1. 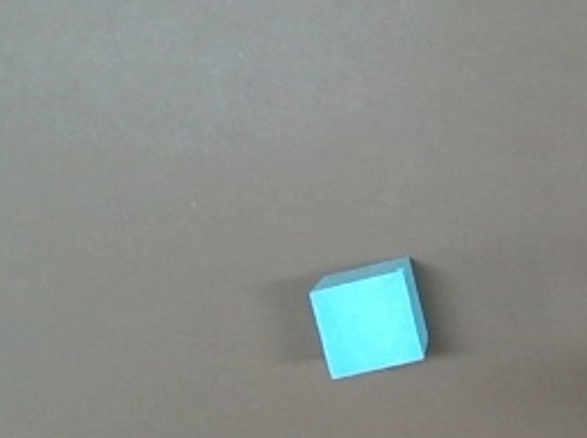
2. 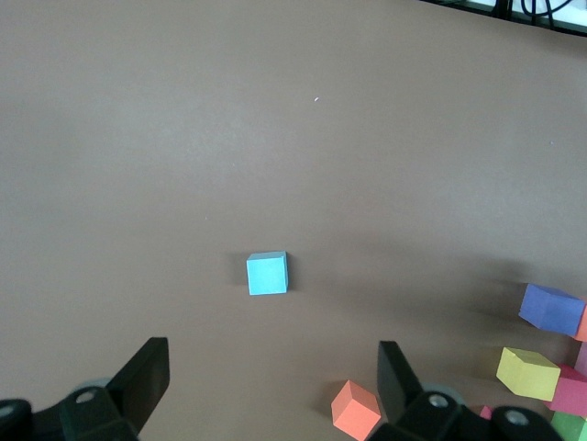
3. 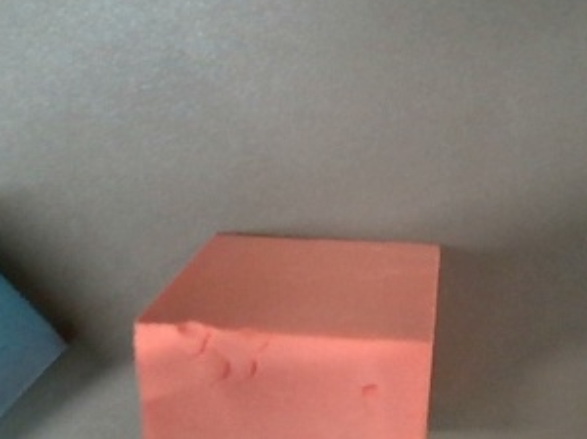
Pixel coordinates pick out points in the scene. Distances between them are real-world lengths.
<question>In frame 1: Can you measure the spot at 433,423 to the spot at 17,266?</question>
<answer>31.6 cm</answer>
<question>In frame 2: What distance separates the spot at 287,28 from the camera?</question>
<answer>59.7 cm</answer>
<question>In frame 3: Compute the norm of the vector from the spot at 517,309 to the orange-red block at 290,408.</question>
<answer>8.0 cm</answer>
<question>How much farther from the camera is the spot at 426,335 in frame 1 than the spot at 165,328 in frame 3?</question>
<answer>45.2 cm</answer>
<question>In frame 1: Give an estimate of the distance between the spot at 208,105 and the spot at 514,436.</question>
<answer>31.4 cm</answer>
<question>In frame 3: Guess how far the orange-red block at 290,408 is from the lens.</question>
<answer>15.7 cm</answer>
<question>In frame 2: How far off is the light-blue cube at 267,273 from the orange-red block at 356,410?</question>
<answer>27.9 cm</answer>
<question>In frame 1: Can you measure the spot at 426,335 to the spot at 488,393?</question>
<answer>6.1 cm</answer>
